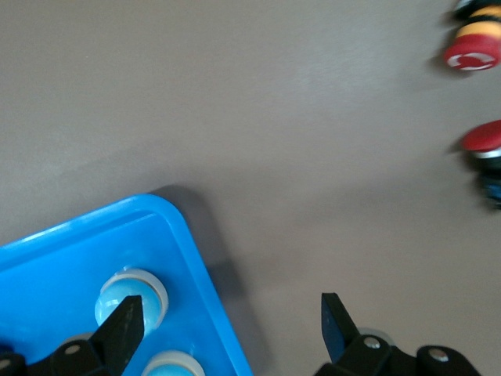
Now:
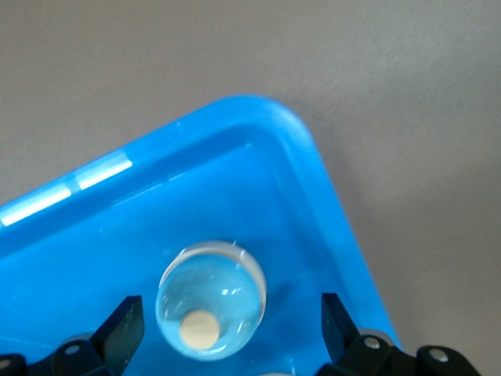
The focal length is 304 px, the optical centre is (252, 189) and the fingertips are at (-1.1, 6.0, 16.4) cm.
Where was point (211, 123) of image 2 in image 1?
[126, 210]
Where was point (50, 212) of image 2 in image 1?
[28, 252]
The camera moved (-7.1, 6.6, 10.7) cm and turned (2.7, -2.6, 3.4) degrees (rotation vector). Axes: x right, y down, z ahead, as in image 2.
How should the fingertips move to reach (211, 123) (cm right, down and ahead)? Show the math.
Match in image 1: (126, 210)
Lens distortion: small
Without the rotation = (126, 210) rotated by (-2.7, 2.6, -3.4) degrees = (143, 231)
Disparity in y = 231 - 123 = 108 px
Pixels from centre = 231 - 189 = 42 px
Depth = (focal length * move down - pixels from centre * move ahead) / disparity = (304 * 6.6 - 42 * 10.7) / 108 = (2006.4 - 449.4) / 108 = 1557 / 108 = 14.4 cm
Right of the camera = (x - centre x) * depth / focal length = (211 - 252) * 14.4 / 304 = -1.9 cm
Down from the camera = (y - centre y) * depth / focal length = (123 - 189) * 14.4 / 304 = -3.1 cm
Offset = (right, down, depth) - fingertips = (-1.9, -3.1, 14.4) - (-1.1, 6.0, 16.4) = (-0.8, -9.1, -2.0) cm
Would closing now pinch that exact spot? no
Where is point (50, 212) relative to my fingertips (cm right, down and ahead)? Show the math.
Match in image 1: (28, 252)
Lens distortion: small
Without the rotation = (28, 252) rotated by (-2.7, 2.6, -3.4) degrees = (51, 277)
Disparity in y = 277 - 212 = 65 px
Pixels from centre = 277 - 189 = 88 px
Depth = (focal length * move down - pixels from centre * move ahead) / disparity = (304 * 6.6 - 88 * 10.7) / 65 = (2006.4 - 941.6) / 65 = 1064.8 / 65 = 16.4 cm
Right of the camera = (x - centre x) * depth / focal length = (50 - 252) * 16.4 / 304 = -10.9 cm
Down from the camera = (y - centre y) * depth / focal length = (212 - 189) * 16.4 / 304 = 1.2 cm
Offset = (right, down, depth) - fingertips = (-10.9, 1.2, 16.4) - (-1.1, 6.0, 16.4) = (-9.8, -4.8, 0.0) cm
Would closing now pinch that exact spot? no
